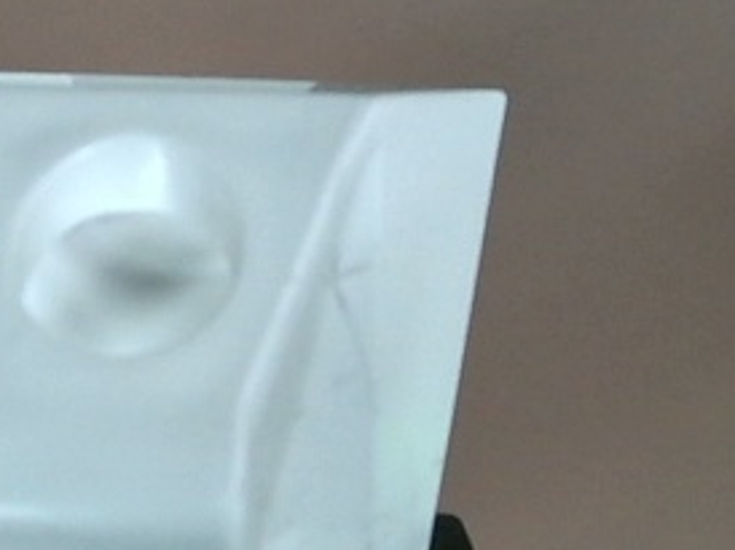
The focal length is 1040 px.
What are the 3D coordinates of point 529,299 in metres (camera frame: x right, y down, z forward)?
(0.087, 0.012, 0.590)

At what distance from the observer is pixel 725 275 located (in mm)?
638

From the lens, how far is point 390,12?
1.718 feet

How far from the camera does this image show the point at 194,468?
0.353 feet

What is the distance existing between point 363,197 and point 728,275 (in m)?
0.564

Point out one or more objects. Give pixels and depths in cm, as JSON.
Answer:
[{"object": "cup", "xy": [173, 433], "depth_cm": 10.8}]

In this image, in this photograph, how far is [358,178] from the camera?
0.113 meters

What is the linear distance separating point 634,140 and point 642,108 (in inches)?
0.72

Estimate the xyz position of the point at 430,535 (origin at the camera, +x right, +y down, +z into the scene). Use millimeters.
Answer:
(8, 36, 151)

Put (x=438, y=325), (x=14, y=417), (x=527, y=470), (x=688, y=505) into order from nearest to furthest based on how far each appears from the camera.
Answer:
(x=14, y=417)
(x=438, y=325)
(x=527, y=470)
(x=688, y=505)

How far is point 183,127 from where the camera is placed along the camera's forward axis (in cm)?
10.9

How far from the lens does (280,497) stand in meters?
0.119

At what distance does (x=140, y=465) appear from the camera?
4.20 inches

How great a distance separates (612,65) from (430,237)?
48.5 cm

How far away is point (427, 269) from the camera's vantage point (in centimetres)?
12.4

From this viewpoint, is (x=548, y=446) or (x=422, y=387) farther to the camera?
(x=548, y=446)

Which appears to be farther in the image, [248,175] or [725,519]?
[725,519]

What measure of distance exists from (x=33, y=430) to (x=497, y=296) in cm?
48.8
